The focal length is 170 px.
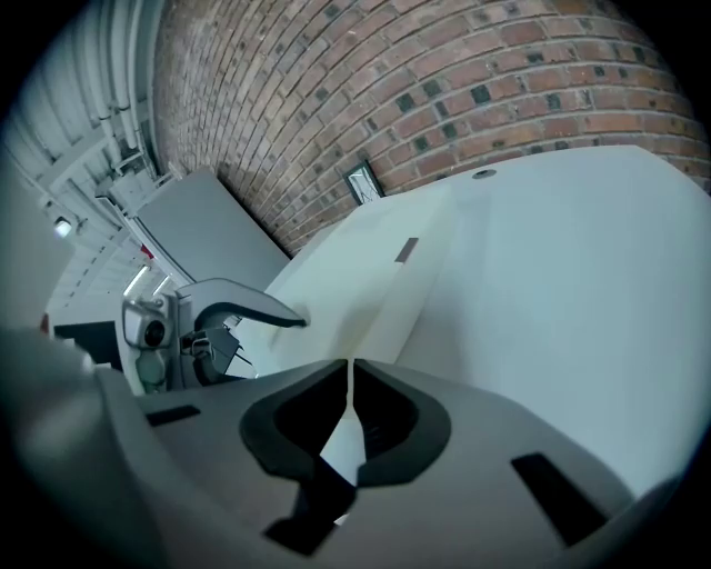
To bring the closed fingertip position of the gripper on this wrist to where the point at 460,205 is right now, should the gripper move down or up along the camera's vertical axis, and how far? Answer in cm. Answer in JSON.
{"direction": "up", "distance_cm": 19.3}

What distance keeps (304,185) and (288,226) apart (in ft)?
1.14

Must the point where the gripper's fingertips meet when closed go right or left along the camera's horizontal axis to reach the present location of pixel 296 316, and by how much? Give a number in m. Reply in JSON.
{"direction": "left", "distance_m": 0.046}

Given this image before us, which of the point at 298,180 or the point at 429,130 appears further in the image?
the point at 298,180

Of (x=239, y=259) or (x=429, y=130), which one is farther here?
(x=239, y=259)

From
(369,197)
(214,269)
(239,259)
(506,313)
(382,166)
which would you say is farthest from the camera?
(239,259)

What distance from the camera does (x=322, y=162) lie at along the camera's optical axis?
21.31 inches

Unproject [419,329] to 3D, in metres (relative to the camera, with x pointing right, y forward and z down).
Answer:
(0.067, 0.163, 0.051)

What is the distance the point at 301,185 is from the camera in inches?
25.95

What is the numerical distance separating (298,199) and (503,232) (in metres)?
0.79

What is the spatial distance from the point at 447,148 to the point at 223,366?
2.03 metres

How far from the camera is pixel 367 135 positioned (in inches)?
16.09

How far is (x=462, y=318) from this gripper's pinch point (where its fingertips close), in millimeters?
117

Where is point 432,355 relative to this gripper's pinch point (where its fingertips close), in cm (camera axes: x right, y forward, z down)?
(7.8, 3.0, 1.5)

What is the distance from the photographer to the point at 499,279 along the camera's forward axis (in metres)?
0.14

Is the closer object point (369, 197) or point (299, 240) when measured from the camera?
point (369, 197)

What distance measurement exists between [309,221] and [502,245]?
81.9 cm

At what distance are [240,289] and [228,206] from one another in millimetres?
1043

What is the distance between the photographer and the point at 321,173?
579 mm

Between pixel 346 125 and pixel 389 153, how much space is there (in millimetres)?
163

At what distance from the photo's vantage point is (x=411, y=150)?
39.5 centimetres

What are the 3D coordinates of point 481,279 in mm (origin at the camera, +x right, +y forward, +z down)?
(136, 155, 0)

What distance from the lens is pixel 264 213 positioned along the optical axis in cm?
94.3

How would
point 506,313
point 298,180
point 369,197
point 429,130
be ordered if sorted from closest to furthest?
point 506,313
point 429,130
point 369,197
point 298,180

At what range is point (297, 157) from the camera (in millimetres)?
557

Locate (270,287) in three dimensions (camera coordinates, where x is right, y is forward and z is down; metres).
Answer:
(-0.336, 0.635, 0.030)

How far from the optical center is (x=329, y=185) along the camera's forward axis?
1.989 feet
